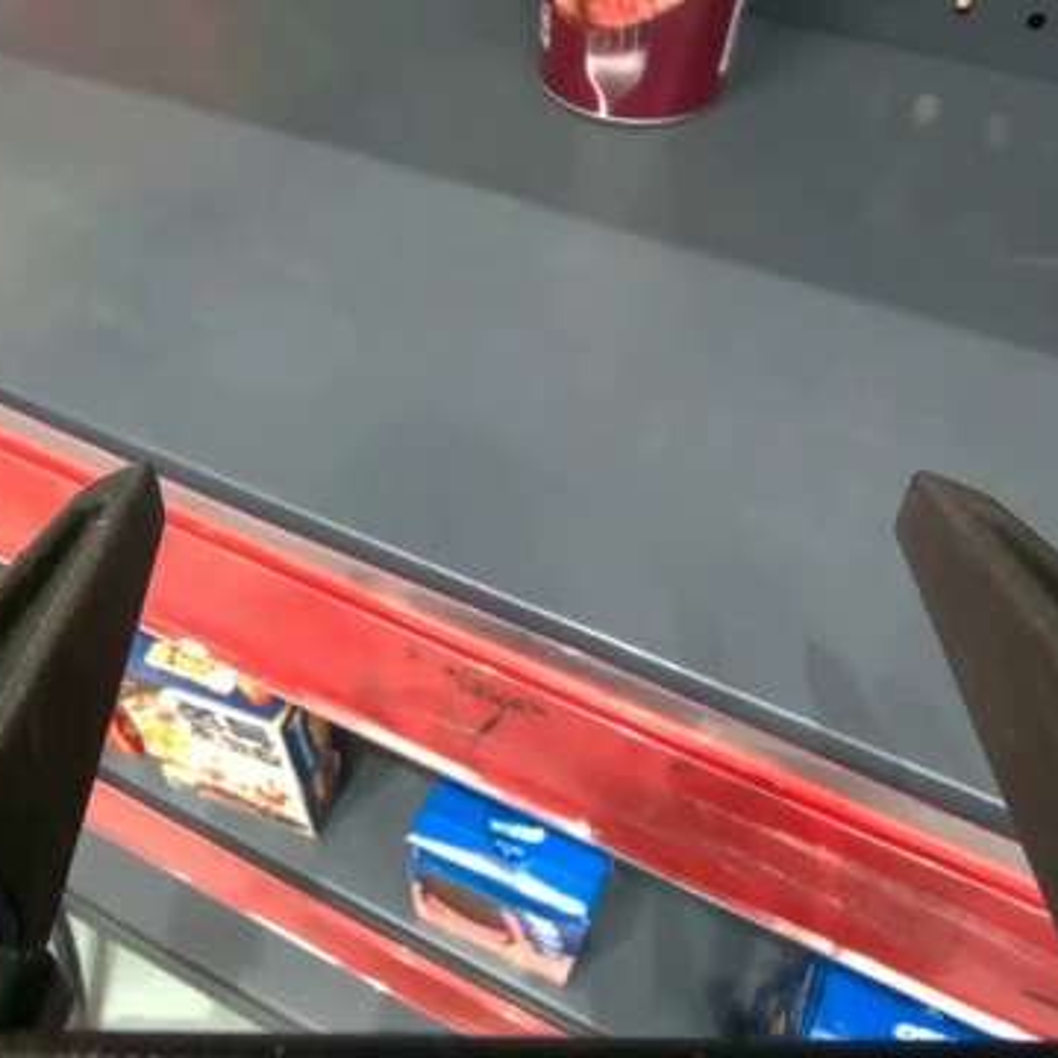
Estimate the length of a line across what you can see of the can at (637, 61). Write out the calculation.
Real span ≈ 6.8 cm
Edges: (542, 61), (727, 61)
Span in the image = 727 − 542 = 185 px
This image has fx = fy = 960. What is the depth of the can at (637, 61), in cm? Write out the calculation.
Distance from the camera = focal length × real span ÷ span in the image = 960 × 6.8 ÷ 185 = 35.3 cm
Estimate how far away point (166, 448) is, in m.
0.263
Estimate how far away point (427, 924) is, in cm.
54.8
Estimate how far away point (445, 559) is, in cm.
24.5
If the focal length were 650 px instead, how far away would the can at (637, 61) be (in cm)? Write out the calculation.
Distance from the camera = focal length × real span ÷ span in the image = 650 × 6.8 ÷ 185 = 23.9 cm
